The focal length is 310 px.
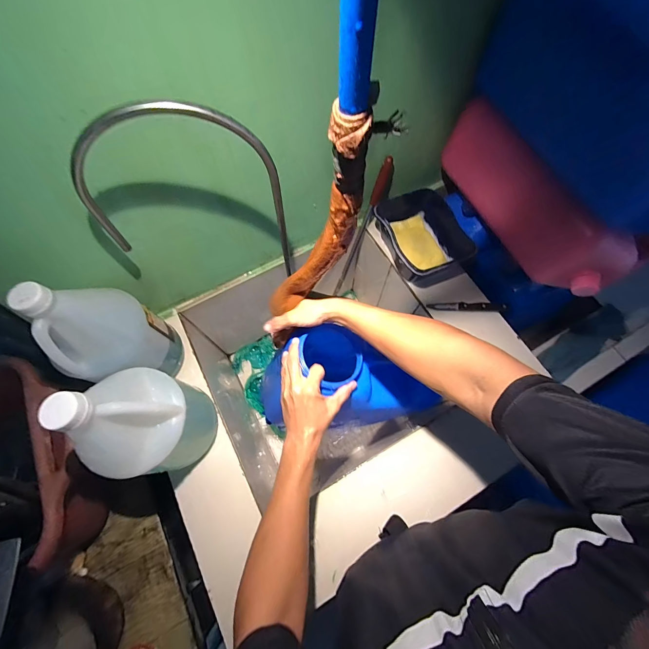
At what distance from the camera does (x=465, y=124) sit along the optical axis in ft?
2.02

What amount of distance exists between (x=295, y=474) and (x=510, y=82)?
27.74 inches

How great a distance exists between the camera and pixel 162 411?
401 millimetres

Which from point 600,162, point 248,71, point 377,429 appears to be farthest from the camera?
point 377,429

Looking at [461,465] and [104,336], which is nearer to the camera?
[104,336]

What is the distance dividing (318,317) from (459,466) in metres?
0.39

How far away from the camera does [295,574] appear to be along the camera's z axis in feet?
1.21

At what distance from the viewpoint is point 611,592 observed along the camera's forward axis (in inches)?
7.14

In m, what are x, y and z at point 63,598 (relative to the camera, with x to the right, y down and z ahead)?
(-0.429, 0.450, 0.506)

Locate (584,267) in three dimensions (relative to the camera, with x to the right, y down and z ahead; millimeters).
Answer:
(470, -103, 556)

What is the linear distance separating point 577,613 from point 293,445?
0.33 m

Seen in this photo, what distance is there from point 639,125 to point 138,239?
729mm

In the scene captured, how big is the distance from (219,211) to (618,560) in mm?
625

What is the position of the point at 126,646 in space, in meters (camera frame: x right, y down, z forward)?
(-0.337, 0.550, 0.526)

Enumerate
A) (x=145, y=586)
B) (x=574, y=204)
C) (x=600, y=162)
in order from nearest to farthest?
(x=600, y=162) → (x=574, y=204) → (x=145, y=586)

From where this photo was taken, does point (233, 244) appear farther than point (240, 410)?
No

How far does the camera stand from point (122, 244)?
45.0cm

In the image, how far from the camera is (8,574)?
1.043 feet

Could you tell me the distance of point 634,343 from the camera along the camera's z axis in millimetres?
872

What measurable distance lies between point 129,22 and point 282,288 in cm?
31.9

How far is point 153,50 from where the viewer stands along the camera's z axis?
1.069 feet

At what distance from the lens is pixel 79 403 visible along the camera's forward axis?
328 mm

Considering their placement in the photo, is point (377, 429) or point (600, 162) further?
point (377, 429)
